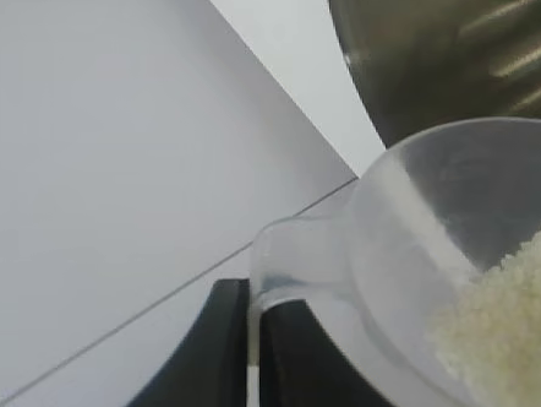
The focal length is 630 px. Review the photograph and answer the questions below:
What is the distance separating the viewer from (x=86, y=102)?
0.559 meters

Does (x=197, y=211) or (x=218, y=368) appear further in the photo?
(x=197, y=211)

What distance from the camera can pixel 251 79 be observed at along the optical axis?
0.587 meters

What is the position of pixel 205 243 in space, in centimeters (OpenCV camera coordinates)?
(-5.3, 3.2, 51.2)

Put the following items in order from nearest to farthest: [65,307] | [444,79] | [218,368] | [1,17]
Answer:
[218,368]
[444,79]
[65,307]
[1,17]

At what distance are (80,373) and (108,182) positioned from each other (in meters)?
0.156

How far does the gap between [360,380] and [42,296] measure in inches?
17.36

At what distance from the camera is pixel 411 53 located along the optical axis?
24.6 centimetres

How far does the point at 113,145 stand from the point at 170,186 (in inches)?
2.53

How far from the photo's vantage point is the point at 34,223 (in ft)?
1.660

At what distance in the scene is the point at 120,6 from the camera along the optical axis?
0.607 metres

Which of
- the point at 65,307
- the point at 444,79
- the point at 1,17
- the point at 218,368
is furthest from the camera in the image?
the point at 1,17

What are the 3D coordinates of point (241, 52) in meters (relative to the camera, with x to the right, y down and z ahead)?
(-0.027, -0.144, 0.597)

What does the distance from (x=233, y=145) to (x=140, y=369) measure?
20.4 centimetres

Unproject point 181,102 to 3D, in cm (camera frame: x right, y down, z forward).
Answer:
(-8.0, -9.2, 56.9)

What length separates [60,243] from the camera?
502 millimetres

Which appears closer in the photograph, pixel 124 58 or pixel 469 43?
pixel 469 43

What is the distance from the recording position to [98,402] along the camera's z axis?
448 millimetres

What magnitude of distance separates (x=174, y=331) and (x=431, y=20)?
0.314 metres

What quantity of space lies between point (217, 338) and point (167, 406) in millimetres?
19

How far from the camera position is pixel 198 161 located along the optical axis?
545 millimetres

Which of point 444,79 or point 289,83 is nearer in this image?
point 444,79

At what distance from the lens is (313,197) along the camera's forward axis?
0.539 metres
